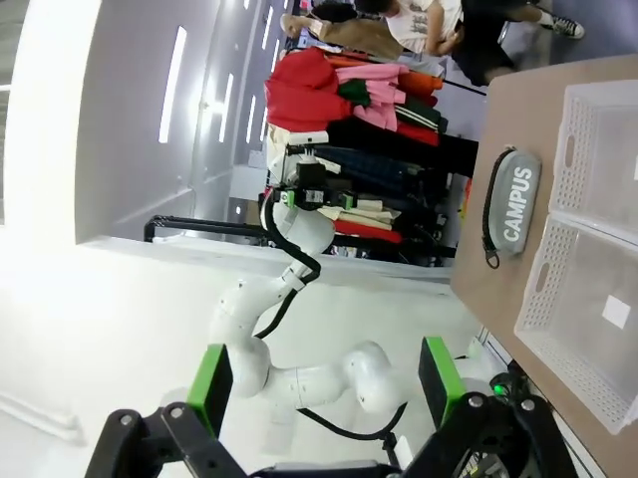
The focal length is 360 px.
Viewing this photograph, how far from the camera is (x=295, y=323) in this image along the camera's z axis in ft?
6.357

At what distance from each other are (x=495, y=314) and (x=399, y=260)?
6.567 feet

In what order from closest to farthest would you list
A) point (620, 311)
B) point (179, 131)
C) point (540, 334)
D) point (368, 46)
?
1. point (620, 311)
2. point (540, 334)
3. point (368, 46)
4. point (179, 131)

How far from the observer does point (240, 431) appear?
6.977 feet

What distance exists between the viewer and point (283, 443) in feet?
7.144

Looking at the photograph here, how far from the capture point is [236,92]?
4.996m

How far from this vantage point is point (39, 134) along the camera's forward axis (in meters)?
1.538

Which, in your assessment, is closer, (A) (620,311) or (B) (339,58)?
(A) (620,311)

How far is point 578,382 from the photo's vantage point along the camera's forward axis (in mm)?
391

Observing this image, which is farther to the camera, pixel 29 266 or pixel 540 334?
pixel 29 266

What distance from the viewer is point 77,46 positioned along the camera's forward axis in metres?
1.453

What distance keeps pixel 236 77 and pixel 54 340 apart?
169.61 inches

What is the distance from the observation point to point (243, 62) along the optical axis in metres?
4.948

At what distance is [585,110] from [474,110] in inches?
92.52

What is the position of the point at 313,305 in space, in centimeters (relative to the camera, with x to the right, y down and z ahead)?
(-3.7, 32.2, 192.6)

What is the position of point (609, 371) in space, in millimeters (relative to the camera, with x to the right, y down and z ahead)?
(421, 184, 381)

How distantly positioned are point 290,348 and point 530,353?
60.55 inches

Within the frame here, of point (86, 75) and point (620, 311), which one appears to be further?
point (86, 75)

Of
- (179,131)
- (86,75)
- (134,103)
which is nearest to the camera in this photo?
(86,75)

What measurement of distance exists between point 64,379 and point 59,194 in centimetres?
122.9

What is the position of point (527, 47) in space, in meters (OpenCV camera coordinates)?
(1.301, -1.244, 1.763)

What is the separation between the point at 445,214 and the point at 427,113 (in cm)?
141.2

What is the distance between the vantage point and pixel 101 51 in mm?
1611
